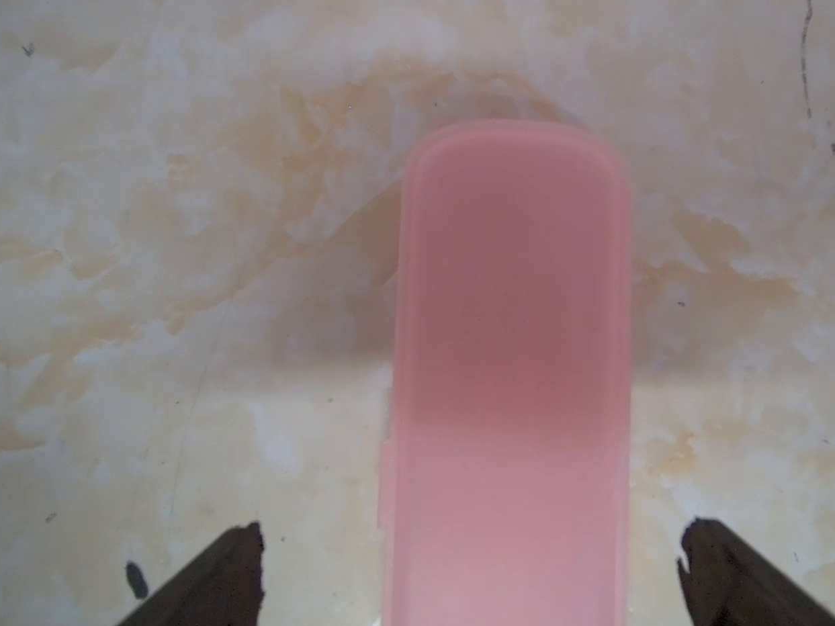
[request] The case at column 510, row 362 closer than 10 centimeters to the fingertips? Write 1 for yes and 0 for no.
[reply] 1
